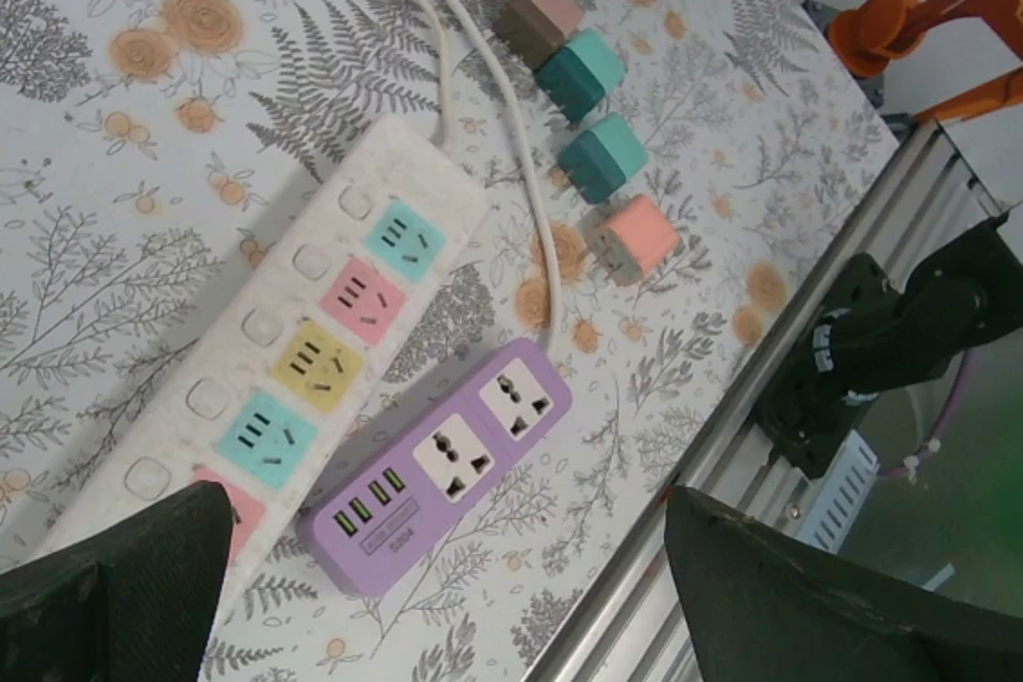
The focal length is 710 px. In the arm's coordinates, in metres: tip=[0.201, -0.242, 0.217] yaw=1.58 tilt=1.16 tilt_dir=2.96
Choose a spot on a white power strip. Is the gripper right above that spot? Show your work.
White power strip: at (258, 406)
Where the gripper would land: (281, 546)
Error right in the image ≈ -0.014 m
Error up in the image ≈ 0.061 m
Image right, in the arm's axes = (cos(yaw), sin(yaw)) = (cos(1.58), sin(1.58)) = (-0.009, 1.000)
Image up, in the arm's axes = (-sin(yaw), cos(yaw)) = (-1.000, -0.009)
Move = error right × image right + error up × image up = -0.014 × (-0.009, 1.000) + 0.061 × (-1.000, -0.009) = (-0.061, -0.015) m
Target = tip + move = (0.201, -0.242) + (-0.061, -0.015) = (0.140, -0.257) m
Distance to move = √((-0.061)² + (-0.015)²) = 0.063 m
Lined up (within 0.02 m)? 0.063 ≥ 0.02, so no
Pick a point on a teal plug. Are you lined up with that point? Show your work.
Teal plug: at (583, 73)
Where the gripper would land: (281, 546)
Error right in the image ≈ 0.172 m
Error up in the image ≈ 0.300 m
Image right, in the arm's axes = (cos(yaw), sin(yaw)) = (cos(1.58), sin(1.58)) = (-0.009, 1.000)
Image up, in the arm's axes = (-sin(yaw), cos(yaw)) = (-1.000, -0.009)
Move = error right × image right + error up × image up = 0.172 × (-0.009, 1.000) + 0.300 × (-1.000, -0.009) = (-0.302, 0.169) m
Target = tip + move = (0.201, -0.242) + (-0.302, 0.169) = (-0.101, -0.073) m
Distance to move = √((-0.302)² + 0.169²) = 0.346 m
Lined up (within 0.02 m)? 0.346 ≥ 0.02, so no
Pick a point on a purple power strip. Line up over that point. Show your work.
Purple power strip: at (415, 489)
Where the gripper would land: (281, 546)
Error right in the image ≈ 0.062 m
Error up in the image ≈ 0.029 m
Image right, in the arm's axes = (cos(yaw), sin(yaw)) = (cos(1.58), sin(1.58)) = (-0.009, 1.000)
Image up, in the arm's axes = (-sin(yaw), cos(yaw)) = (-1.000, -0.009)
Move = error right × image right + error up × image up = 0.062 × (-0.009, 1.000) + 0.029 × (-1.000, -0.009) = (-0.030, 0.062) m
Target = tip + move = (0.201, -0.242) + (-0.030, 0.062) = (0.171, -0.180) m
Distance to move = √((-0.030)² + 0.062²) = 0.069 m
Lined up before moving (within 0.02 m)? 0.069 ≥ 0.02, so no
